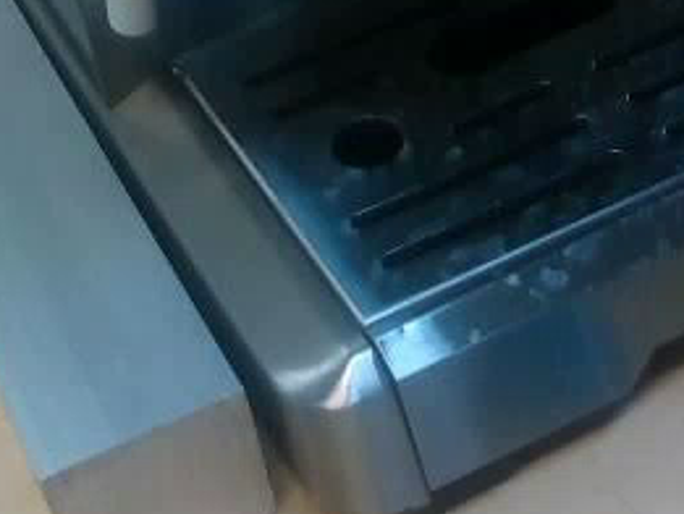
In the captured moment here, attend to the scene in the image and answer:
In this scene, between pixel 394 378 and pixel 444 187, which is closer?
pixel 394 378

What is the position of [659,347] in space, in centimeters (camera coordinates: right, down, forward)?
(8.3, 2.4, 41.9)

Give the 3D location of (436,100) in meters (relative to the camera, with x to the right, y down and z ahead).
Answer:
(0.024, -0.040, 0.411)

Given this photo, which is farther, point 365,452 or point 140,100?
point 140,100

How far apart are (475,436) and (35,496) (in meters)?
0.119

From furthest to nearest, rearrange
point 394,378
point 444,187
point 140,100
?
point 140,100 > point 444,187 > point 394,378

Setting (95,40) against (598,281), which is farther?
(95,40)

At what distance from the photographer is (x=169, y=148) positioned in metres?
0.417

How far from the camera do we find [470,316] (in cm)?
36.3

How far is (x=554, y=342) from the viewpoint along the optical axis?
1.214 feet

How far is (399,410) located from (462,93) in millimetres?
95

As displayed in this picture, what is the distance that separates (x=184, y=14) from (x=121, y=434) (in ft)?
0.417

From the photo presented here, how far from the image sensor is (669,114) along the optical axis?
0.397 metres

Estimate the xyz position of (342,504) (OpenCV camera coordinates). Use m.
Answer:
(0.000, 0.058, 0.372)

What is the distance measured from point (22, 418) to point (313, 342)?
69 mm

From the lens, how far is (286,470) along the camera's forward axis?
15.83 inches

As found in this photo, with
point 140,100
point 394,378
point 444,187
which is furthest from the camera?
point 140,100

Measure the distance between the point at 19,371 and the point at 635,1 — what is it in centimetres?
18.9

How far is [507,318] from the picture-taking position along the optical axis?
363 millimetres

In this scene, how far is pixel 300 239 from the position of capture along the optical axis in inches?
15.06

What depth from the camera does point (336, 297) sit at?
14.53 inches

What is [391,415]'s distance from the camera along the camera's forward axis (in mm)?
359

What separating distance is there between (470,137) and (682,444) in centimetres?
9.3
